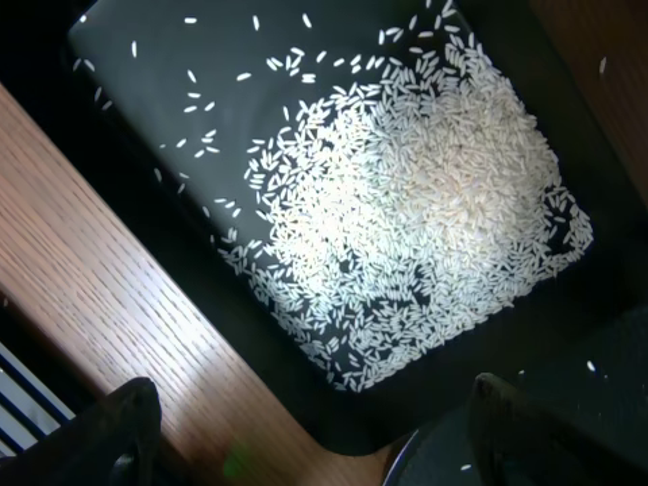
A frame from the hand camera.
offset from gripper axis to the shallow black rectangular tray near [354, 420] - 2.4 cm right and 12.6 cm down
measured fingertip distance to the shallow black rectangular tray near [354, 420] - 16.7 cm
